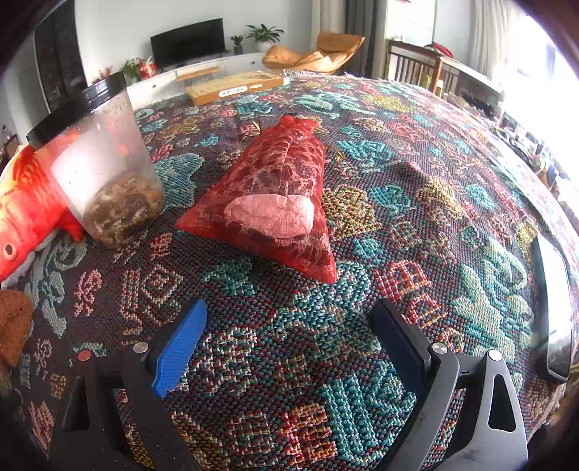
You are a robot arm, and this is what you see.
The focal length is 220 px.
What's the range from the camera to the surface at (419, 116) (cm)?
30.5cm
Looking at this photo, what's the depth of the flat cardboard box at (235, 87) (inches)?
13.4in
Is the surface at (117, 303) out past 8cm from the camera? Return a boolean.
true
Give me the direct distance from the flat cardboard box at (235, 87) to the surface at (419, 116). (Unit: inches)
13.5in
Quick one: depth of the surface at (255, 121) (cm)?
26.0cm
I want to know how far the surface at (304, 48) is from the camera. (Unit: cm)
197.0cm
